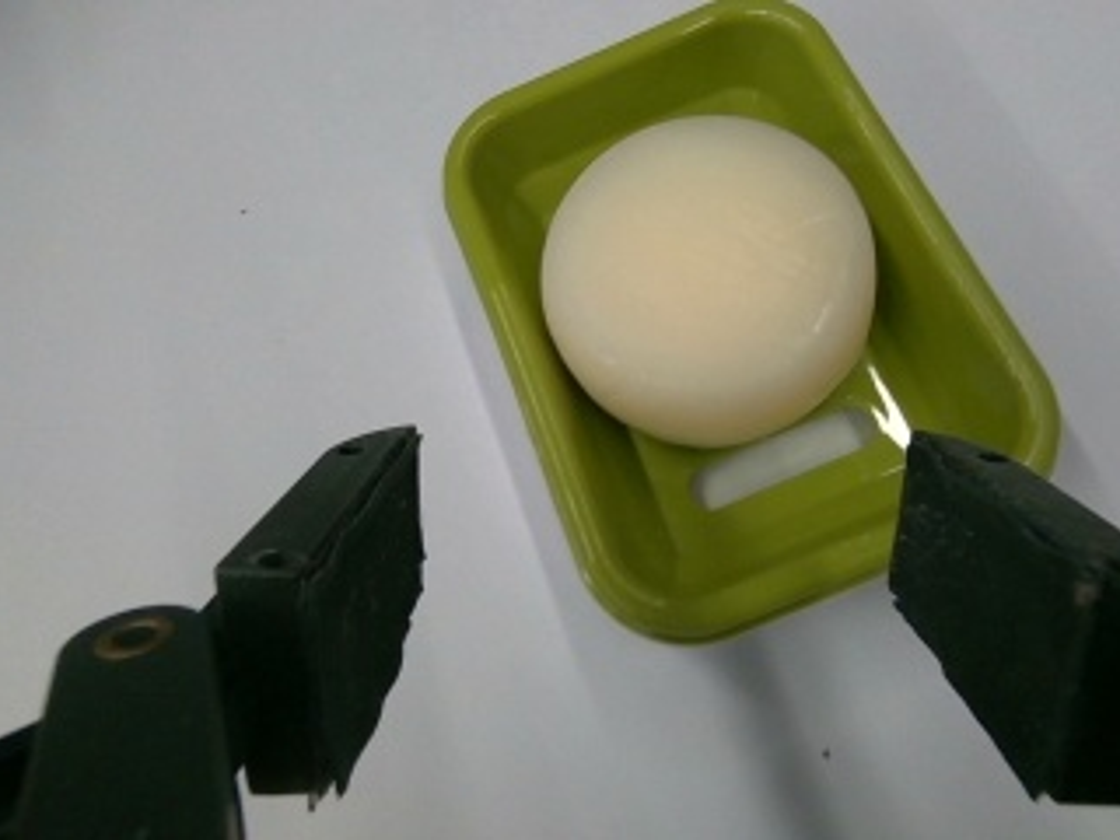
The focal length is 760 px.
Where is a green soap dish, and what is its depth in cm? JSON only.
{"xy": [694, 572], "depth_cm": 16.2}
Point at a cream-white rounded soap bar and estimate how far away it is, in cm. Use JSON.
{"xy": [712, 236], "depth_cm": 13.9}
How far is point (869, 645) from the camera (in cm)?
16.0
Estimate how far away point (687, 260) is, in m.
0.139
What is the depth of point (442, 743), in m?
0.169
